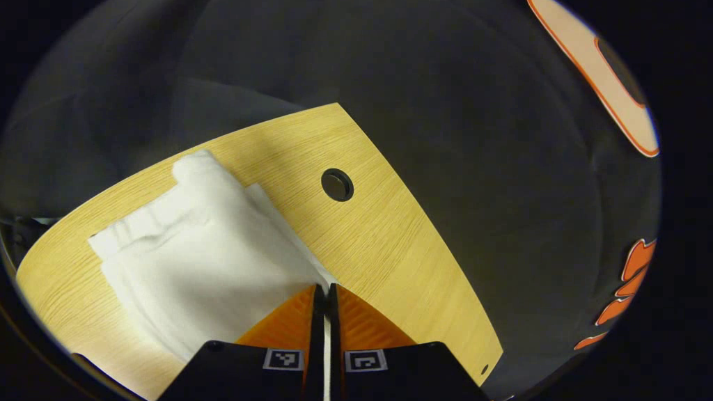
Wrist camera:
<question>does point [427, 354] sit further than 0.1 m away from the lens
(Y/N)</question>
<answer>N</answer>
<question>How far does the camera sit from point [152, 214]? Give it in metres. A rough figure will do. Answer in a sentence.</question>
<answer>As far as I can tell, point [152, 214] is 0.15 m from the camera.</answer>
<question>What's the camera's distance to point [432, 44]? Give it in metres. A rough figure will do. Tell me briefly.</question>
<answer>Point [432, 44] lies at roughly 0.22 m from the camera.</answer>
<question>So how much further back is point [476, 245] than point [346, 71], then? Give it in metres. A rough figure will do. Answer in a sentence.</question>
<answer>The distance from the camera to point [476, 245] exceeds that to point [346, 71] by 0.05 m.</answer>
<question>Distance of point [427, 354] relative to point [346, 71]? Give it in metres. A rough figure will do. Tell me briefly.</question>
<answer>The distance from point [346, 71] to point [427, 354] is 0.43 m.</answer>
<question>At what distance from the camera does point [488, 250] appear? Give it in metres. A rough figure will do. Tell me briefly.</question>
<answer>The photo places point [488, 250] at a depth of 0.38 m.</answer>
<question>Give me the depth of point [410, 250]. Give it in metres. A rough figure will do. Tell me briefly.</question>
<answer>The depth at point [410, 250] is 0.38 m.</answer>
